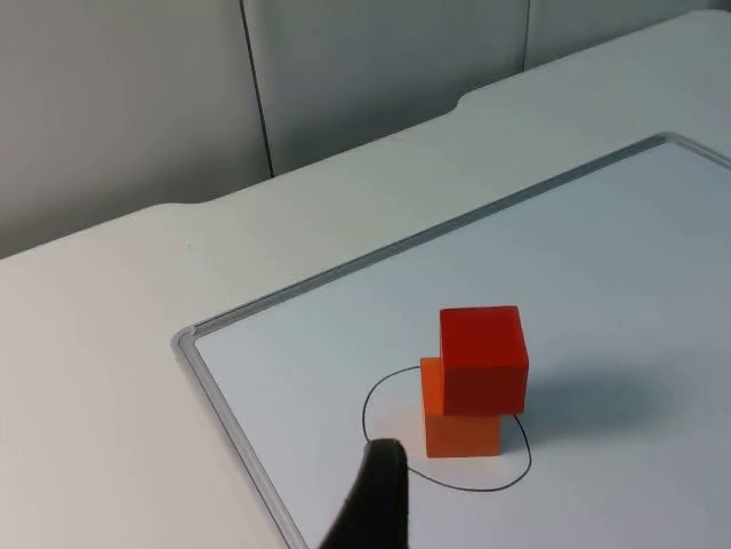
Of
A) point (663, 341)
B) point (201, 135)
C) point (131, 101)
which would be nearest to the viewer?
point (663, 341)

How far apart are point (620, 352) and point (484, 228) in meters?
0.20

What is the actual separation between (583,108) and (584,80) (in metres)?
0.08

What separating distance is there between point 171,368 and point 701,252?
1.539ft

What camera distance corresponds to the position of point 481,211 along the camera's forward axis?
0.70m

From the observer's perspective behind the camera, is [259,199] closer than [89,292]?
No

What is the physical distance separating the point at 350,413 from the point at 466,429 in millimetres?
96

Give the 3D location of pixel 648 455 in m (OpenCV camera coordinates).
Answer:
(0.185, 0.112, 0.468)

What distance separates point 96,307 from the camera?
0.64 meters

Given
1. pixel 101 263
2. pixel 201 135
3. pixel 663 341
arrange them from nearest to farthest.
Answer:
pixel 663 341
pixel 101 263
pixel 201 135

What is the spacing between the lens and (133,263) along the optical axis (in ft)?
2.26

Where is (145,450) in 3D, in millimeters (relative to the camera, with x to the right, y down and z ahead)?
(-162, 118, 511)

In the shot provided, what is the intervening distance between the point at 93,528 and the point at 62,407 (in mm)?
122

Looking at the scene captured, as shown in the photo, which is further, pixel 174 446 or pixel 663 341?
pixel 663 341

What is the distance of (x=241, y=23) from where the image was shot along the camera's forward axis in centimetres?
75.1

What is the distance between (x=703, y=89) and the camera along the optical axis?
0.88m

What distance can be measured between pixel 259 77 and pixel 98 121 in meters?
0.18

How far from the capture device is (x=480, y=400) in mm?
434

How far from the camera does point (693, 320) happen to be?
1.842 ft

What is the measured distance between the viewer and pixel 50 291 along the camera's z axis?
66.5cm

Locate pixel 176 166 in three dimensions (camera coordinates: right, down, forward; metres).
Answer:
(-0.220, -0.138, 0.805)

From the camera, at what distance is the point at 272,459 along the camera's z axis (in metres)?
0.49
